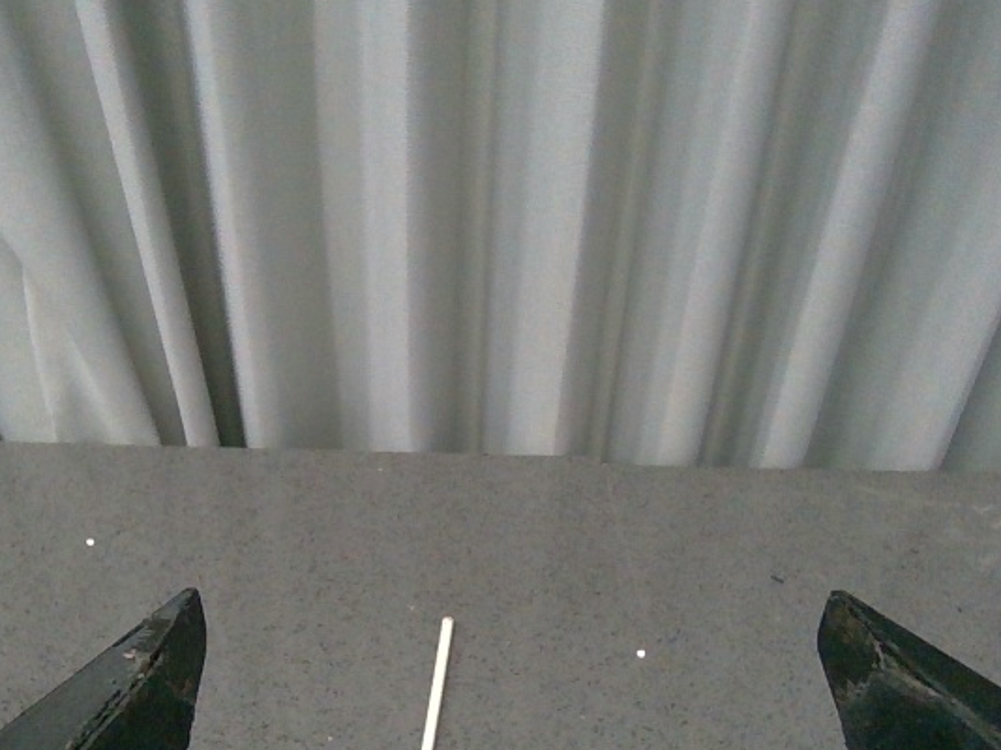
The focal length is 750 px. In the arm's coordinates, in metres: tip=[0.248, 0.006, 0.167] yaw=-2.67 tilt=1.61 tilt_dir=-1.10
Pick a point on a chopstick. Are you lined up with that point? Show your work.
Chopstick: pixel (430, 743)
Spot straight below the gripper: below the image
Error right in the image ≈ -0.018 m
Error up in the image ≈ 0.211 m
Image right, in the arm's axes = (cos(yaw), sin(yaw)) = (cos(-2.67), sin(-2.67)) = (-0.891, -0.454)
Image up, in the arm's axes = (-sin(yaw), cos(yaw)) = (0.454, -0.891)
Move = error right · image right + error up · image up = -0.018 · (-0.891, -0.454) + 0.211 · (0.454, -0.891) = (0.112, -0.180) m
New position = tip + move = (0.248, 0.006) + (0.112, -0.180) = (0.360, -0.174) m
Length of the move = √(0.112² + (-0.180)²) = 0.212 m
Lined up (within 0.02 m)? 0.212 ≥ 0.02, so no
